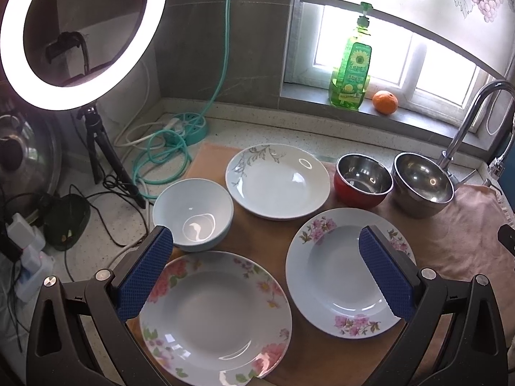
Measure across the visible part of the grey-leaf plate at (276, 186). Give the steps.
Real span ≈ 18.0 cm
Opposite edges: (225, 182), (330, 182)
Span in pixels = 330 - 225 = 105 px
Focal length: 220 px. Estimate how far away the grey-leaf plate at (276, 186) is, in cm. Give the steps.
Depth = focal length · real span / span in pixels = 220 · 18.0 / 105 = 37.7 cm
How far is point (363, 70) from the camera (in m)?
0.471
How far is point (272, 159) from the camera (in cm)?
44.3
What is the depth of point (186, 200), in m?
0.307
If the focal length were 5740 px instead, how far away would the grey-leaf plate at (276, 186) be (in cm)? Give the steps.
Depth = focal length · real span / span in pixels = 5740 · 18.0 / 105 = 984.0 cm
